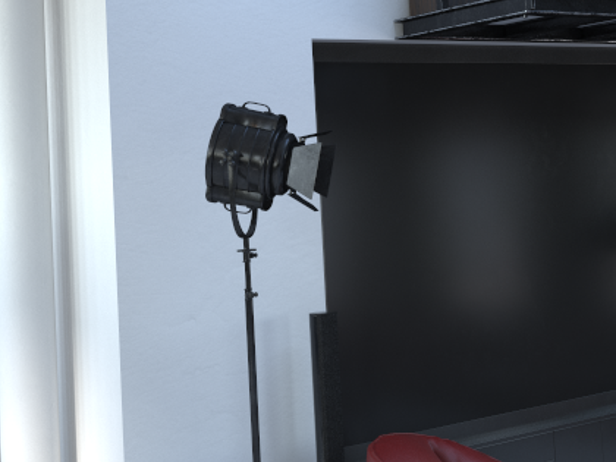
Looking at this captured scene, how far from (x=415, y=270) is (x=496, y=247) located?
517 mm

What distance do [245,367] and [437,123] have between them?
1571 mm

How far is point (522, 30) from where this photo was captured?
6267mm

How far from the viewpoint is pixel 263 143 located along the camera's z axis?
484 cm

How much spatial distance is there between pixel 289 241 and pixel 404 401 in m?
1.04

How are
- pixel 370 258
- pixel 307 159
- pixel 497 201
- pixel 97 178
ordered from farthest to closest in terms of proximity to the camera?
pixel 497 201, pixel 370 258, pixel 97 178, pixel 307 159

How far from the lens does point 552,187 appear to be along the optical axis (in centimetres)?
677

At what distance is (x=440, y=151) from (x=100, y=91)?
1789mm

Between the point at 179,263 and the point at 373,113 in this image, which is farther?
the point at 373,113

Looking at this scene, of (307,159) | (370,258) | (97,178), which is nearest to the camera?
(307,159)

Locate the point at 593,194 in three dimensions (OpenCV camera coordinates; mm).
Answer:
(1534, -189, 6924)

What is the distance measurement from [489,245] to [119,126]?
2.10 metres

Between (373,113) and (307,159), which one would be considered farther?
(373,113)

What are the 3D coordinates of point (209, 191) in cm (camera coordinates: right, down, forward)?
(-37, -15, 494)

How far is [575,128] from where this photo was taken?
22.5 ft

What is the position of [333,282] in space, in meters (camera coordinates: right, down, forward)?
(0.12, 0.23, 6.06)

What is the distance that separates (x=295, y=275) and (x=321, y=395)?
0.54m

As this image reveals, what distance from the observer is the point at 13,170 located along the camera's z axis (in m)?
5.60

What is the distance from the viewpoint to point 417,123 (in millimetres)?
6309

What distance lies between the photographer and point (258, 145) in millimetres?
4838

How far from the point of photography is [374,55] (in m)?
6.17

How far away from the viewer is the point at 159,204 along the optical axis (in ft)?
18.0

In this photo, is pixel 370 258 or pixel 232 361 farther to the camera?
pixel 370 258
